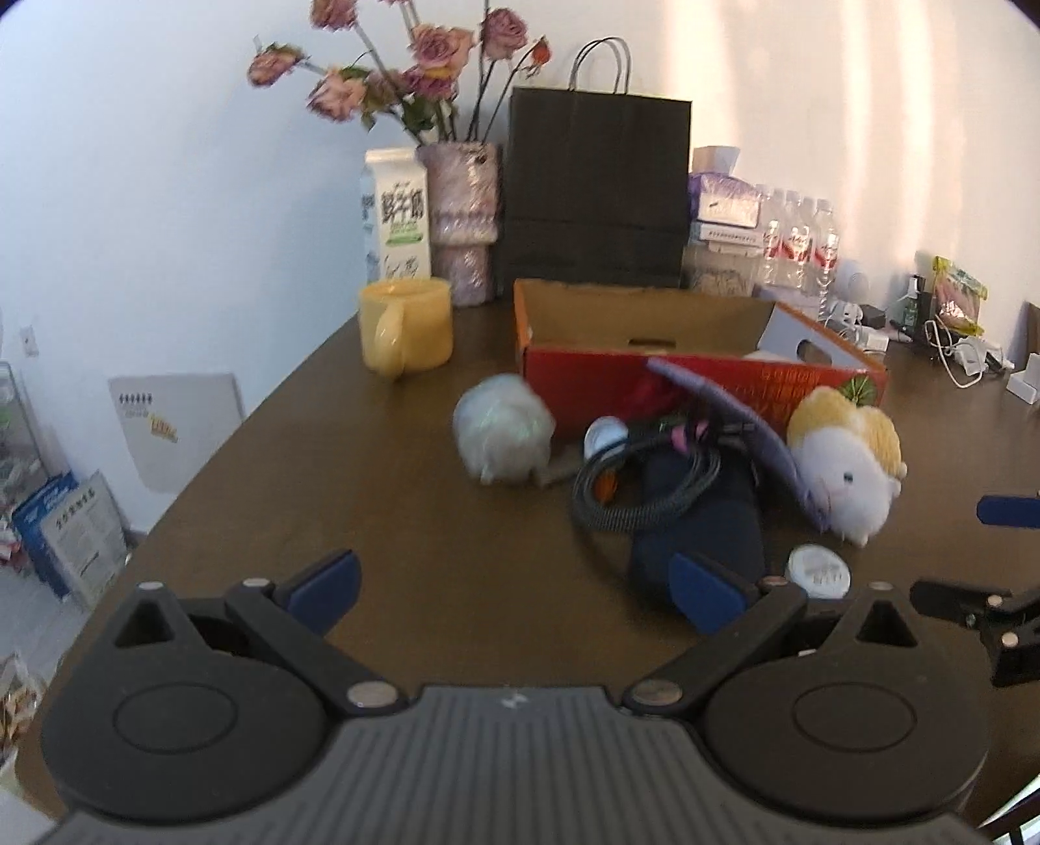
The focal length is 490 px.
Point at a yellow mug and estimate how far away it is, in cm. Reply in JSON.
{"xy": [402, 315], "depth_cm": 42.6}
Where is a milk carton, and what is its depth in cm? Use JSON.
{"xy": [395, 221], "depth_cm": 57.9}
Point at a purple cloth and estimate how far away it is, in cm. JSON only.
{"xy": [764, 441], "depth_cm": 25.8}
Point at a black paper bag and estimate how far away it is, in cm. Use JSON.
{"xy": [597, 203], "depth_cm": 61.6}
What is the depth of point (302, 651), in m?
0.067
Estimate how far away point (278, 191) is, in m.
0.707
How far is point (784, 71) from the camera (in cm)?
56.4
